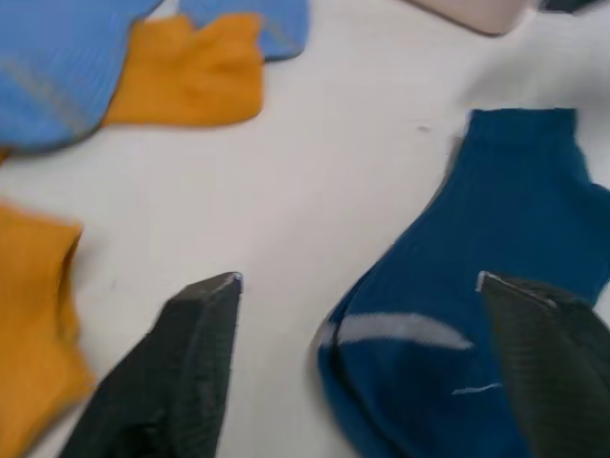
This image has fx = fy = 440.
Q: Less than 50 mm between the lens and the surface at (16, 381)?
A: no
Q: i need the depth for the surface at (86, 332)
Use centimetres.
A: 13.3 cm
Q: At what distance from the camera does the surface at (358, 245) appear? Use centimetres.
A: 17.4 cm
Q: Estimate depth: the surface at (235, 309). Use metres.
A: 0.090 m
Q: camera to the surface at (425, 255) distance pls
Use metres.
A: 0.170 m
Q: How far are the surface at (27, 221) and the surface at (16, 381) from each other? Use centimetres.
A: 4.5 cm
